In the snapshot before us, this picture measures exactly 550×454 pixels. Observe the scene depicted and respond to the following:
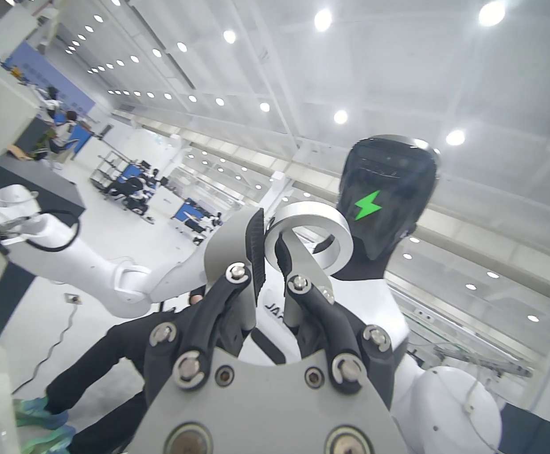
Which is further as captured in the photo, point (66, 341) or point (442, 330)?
point (442, 330)

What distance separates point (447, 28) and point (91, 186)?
21.661 ft

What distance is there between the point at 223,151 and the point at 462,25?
6414 millimetres

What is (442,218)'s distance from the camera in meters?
4.877

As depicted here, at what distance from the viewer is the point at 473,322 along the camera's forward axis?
5529mm

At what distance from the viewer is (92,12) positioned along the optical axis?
460.7 centimetres

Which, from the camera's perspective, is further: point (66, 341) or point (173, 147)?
point (173, 147)

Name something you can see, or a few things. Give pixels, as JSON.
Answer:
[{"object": "ring", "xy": [312, 221]}]

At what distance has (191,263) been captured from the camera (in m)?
0.496

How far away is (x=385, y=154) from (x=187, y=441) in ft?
1.311

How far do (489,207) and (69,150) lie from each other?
26.161ft

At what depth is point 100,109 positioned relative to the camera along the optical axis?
643.2 centimetres

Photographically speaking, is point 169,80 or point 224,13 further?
point 169,80

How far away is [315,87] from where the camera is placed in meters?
3.995

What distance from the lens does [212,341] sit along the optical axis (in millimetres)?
69

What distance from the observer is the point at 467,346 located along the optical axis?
5.476 m

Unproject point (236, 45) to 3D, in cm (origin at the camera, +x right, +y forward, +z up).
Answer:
(-75.0, 402.6, 359.1)

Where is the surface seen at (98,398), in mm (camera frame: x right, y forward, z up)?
(-955, 1014, -929)
